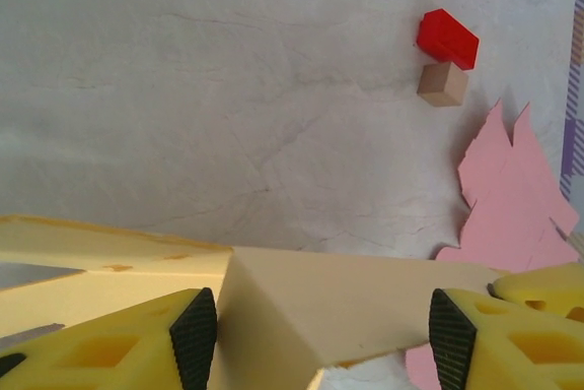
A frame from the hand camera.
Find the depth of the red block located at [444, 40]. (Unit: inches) I'd say 13.9 in.
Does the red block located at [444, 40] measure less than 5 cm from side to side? yes
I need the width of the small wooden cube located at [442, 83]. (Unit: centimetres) Looks like 4.2 cm.
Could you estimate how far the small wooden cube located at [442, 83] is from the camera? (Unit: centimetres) Somewhere near 34.8 cm.
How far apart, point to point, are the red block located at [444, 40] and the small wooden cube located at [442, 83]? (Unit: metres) My estimate is 0.040 m.
